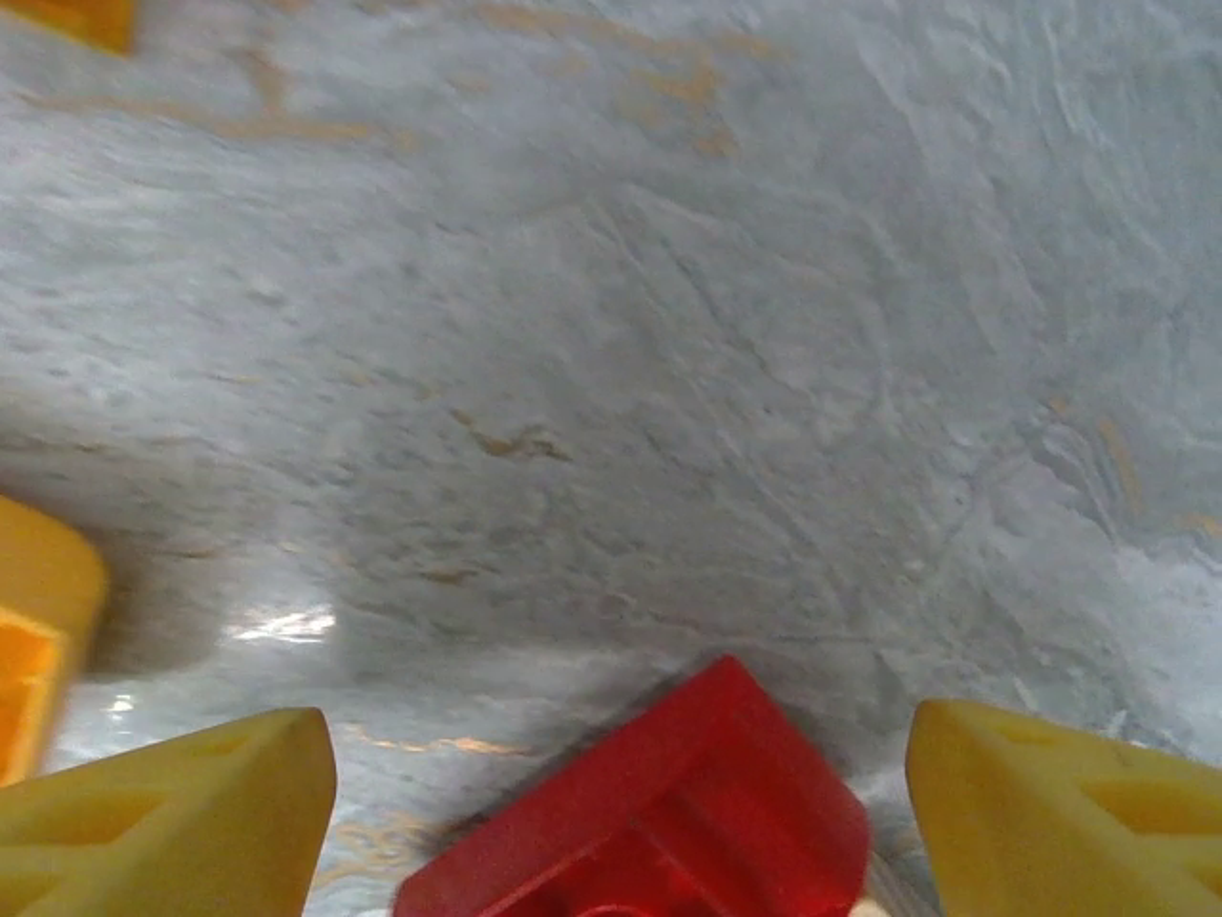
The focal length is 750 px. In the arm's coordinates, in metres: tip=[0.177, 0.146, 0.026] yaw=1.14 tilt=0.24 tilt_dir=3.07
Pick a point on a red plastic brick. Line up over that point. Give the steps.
Red plastic brick: at (707, 765)
Going straight down, the gripper lands at: (628, 695)
Error right in the image ≈ 0.011 m
Error up in the image ≈ -0.002 m
Image right, in the arm's axes = (cos(yaw), sin(yaw)) = (cos(1.14), sin(1.14)) = (0.418, 0.909)
Image up, in the arm's axes = (-sin(yaw), cos(yaw)) = (-0.909, 0.418)
Move = error right × image right + error up × image up = 0.011 × (0.418, 0.909) + (-0.002) × (-0.909, 0.418) = (0.006, 0.009) m
Target = tip + move = (0.177, 0.146) + (0.006, 0.009) = (0.183, 0.155) m
Length of the move = √(0.006² + 0.009²) = 0.011 m
Already lined up (within 0.02 m)? 0.011 < 0.02, so yes
